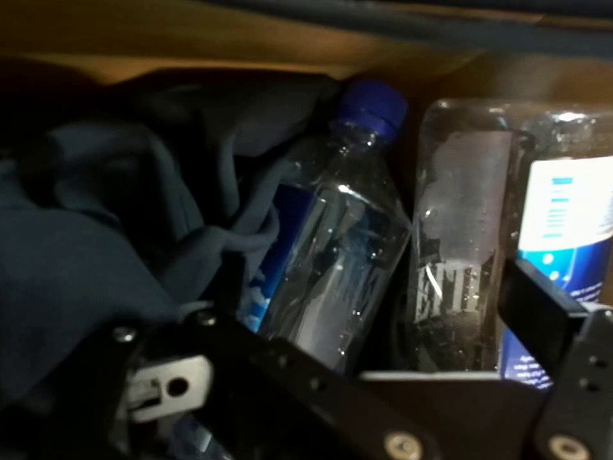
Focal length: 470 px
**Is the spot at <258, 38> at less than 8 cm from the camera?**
No

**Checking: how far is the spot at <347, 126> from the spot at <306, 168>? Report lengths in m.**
Just about 0.029 m.

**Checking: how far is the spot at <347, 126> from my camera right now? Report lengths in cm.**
Close to 19.4 cm.

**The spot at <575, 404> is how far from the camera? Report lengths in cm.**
Around 8.2 cm.

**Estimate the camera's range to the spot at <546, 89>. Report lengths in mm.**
Maybe 196 mm.

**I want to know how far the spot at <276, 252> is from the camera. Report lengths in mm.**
That's 165 mm.

